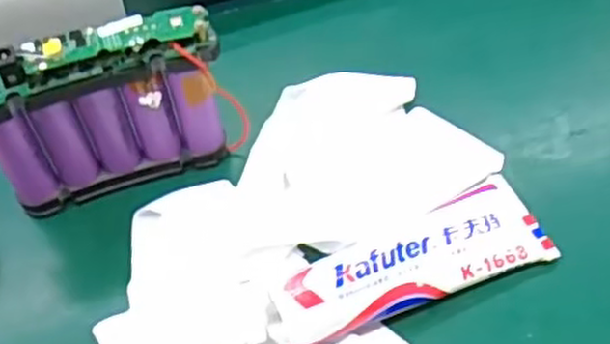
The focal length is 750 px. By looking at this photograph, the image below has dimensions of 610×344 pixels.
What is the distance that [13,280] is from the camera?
1.225 ft

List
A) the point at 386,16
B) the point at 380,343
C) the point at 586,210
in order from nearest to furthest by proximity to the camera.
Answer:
the point at 380,343 < the point at 586,210 < the point at 386,16

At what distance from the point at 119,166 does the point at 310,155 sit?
99mm

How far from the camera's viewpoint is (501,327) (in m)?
0.33

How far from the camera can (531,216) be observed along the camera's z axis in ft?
1.16

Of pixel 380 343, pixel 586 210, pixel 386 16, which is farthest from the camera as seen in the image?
pixel 386 16

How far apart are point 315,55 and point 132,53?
0.523 ft

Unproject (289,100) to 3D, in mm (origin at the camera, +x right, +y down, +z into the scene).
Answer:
(-9, -39, 402)

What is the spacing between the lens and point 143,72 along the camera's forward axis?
1.109 ft

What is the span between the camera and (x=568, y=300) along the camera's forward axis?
0.34 meters

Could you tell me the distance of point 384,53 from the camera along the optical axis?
461mm

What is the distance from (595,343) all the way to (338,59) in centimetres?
22.7

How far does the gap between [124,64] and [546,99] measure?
0.23 metres

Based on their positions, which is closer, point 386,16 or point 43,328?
point 43,328

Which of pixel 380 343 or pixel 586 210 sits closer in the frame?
pixel 380 343

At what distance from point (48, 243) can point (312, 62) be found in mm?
190

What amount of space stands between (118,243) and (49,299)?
42 mm

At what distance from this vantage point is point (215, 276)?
0.35m

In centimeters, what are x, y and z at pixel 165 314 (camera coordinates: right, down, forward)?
(-6.2, 6.4, 33.4)

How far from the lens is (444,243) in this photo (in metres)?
0.34

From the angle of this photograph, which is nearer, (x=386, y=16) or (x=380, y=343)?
(x=380, y=343)

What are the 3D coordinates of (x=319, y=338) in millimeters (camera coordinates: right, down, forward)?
(6, 70, 314)

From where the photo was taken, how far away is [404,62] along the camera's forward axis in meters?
0.46
